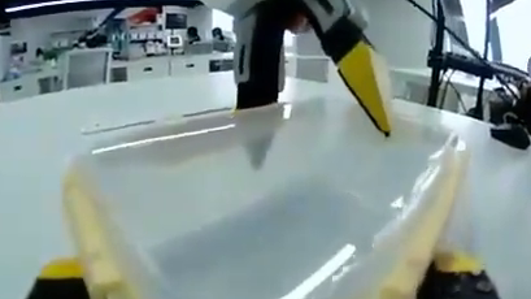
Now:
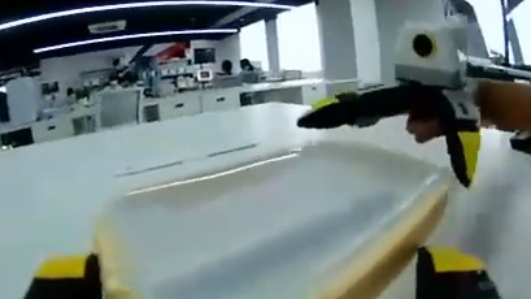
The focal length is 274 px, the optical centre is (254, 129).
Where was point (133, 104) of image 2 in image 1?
[101, 65]
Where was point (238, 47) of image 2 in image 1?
[210, 15]
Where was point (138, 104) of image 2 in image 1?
[106, 66]
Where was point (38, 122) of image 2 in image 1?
[4, 83]
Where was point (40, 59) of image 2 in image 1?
[11, 18]
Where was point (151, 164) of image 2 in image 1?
[121, 123]
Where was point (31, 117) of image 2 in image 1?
out of view
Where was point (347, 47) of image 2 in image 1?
hidden
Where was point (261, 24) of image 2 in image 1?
out of view
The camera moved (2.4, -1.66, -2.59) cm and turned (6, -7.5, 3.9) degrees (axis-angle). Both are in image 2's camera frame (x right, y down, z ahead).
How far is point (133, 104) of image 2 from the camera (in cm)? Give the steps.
Match in image 1: (101, 65)
Lens distortion: too large to triangulate
Estimated depth ≈ 211.1 cm
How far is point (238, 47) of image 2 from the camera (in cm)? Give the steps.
Match in image 1: (210, 15)
Lens distortion: too large to triangulate
Estimated depth ≈ 561.3 cm
